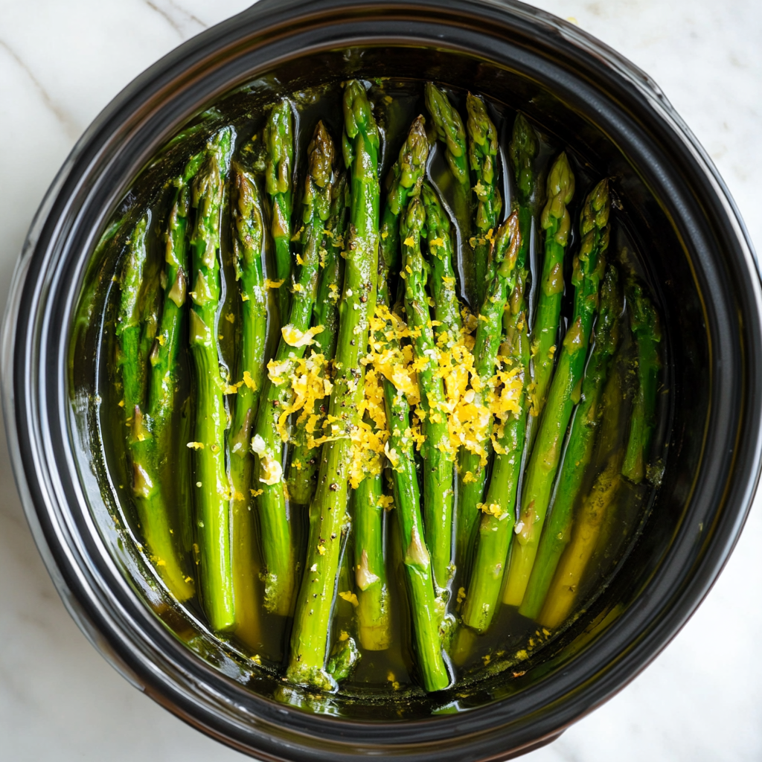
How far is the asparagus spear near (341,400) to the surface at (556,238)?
I'd say 8.3 centimeters.

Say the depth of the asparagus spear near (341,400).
Close to 27.5 centimeters.

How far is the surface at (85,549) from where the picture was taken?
Around 25.2 centimeters.

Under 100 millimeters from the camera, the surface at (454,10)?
no

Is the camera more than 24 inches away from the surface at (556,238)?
no

